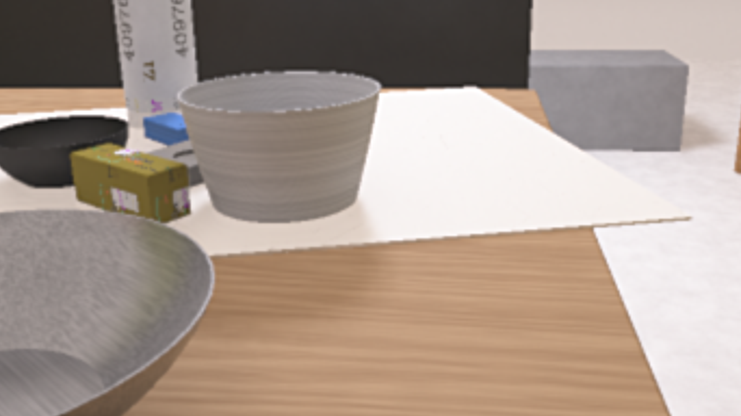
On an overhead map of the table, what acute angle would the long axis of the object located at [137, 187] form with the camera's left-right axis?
Approx. 38 deg.

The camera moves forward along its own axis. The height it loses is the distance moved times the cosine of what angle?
Approx. 70 deg.

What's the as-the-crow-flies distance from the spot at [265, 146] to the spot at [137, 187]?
Approx. 0.080 metres.

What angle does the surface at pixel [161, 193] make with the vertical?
Approx. 0 deg.

